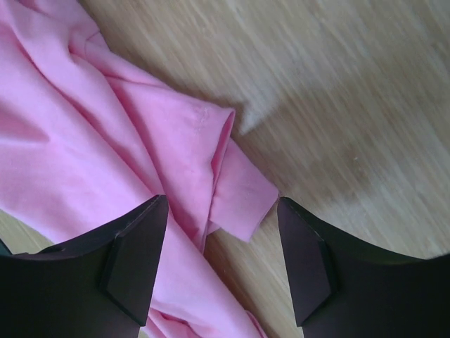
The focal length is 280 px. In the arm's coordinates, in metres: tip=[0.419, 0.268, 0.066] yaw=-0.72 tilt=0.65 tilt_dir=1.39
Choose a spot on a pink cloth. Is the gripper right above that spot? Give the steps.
Pink cloth: pixel (99, 137)
Spot straight below the gripper: (239, 182)
Offset right in the image ≈ -0.092 m
Offset up in the image ≈ 0.026 m
Image right, in the arm's axes = (cos(yaw), sin(yaw)) = (cos(-0.72), sin(-0.72)) = (0.752, -0.659)
Image up, in the arm's axes = (-sin(yaw), cos(yaw)) = (0.659, 0.752)
Move = offset right × image right + offset up × image up = -0.092 × (0.752, -0.659) + 0.026 × (0.659, 0.752) = (-0.052, 0.080) m
Target = tip + move = (0.419, 0.268) + (-0.052, 0.080) = (0.367, 0.348) m
Length of the move = √((-0.052)² + 0.080²) = 0.095 m
Lined up (within 0.02 m)? 0.095 ≥ 0.02, so no
